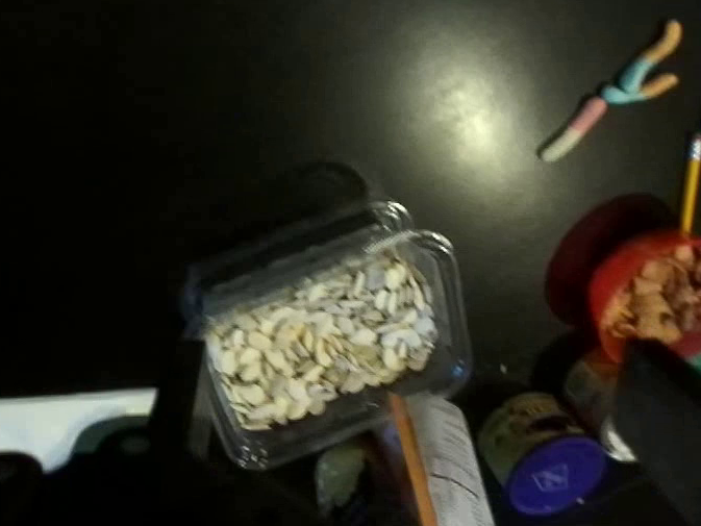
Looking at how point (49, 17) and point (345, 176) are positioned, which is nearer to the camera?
point (49, 17)

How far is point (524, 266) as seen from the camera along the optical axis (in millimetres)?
605

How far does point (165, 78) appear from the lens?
447mm

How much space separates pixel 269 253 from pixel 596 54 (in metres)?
0.258

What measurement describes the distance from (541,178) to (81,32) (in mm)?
332

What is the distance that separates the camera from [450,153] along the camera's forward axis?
536 mm

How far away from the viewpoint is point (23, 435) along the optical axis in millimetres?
530

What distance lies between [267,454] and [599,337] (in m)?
0.276

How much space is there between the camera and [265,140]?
486 millimetres

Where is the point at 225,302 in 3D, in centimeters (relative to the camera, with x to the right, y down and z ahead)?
(-8.4, 2.7, 50.7)

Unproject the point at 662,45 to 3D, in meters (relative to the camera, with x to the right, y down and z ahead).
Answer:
(0.209, -0.147, 0.542)

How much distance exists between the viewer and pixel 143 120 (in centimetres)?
45.4

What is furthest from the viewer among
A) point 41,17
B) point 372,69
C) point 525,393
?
point 525,393

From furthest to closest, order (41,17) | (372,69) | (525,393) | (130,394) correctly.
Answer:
(525,393) > (130,394) > (372,69) > (41,17)

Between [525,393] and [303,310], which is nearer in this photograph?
[303,310]

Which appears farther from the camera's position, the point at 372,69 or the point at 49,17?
the point at 372,69

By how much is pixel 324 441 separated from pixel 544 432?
0.186 meters

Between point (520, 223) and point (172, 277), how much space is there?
0.260 metres

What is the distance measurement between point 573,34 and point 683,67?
0.311ft

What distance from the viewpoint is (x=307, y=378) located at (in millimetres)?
559

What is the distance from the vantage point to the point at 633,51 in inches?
21.40

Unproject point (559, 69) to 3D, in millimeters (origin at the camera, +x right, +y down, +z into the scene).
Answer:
(139, -130, 532)

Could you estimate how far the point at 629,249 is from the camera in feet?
2.002
